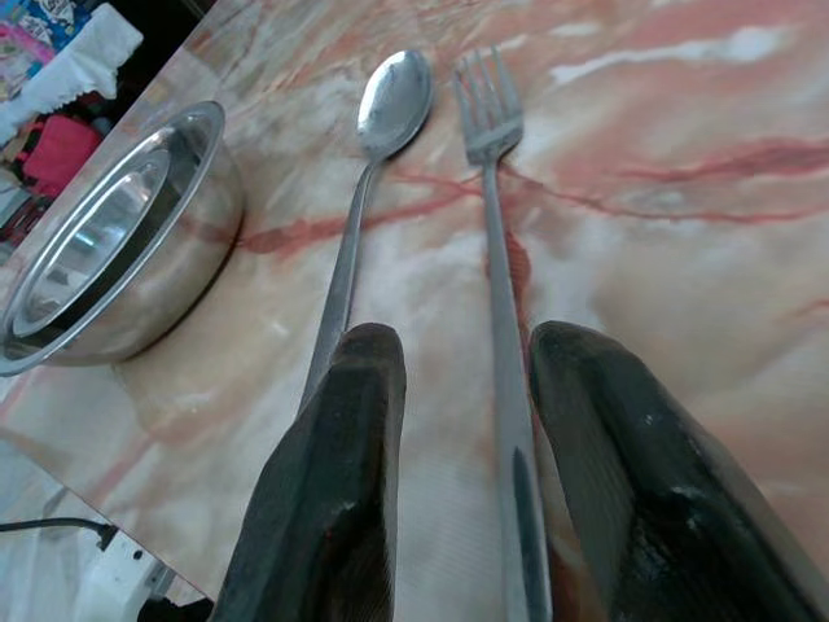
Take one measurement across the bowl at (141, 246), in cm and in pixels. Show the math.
Real size ≈ 12.2 cm
Opposite edges: (48, 362), (223, 145)
Size in pixels = √((223 − 48)² + (362 − 145)²) = 279 px
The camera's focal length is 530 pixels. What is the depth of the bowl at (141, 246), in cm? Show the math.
Distance = focal length × real size ÷ size in pixels = 530 × 12.2 ÷ 279 = 23.2 cm
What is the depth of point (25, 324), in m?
0.274
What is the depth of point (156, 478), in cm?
19.0
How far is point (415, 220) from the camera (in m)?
0.191
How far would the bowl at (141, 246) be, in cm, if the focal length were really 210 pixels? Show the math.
Distance = focal length × real size ÷ size in pixels = 210 × 12.2 ÷ 279 = 9.2 cm
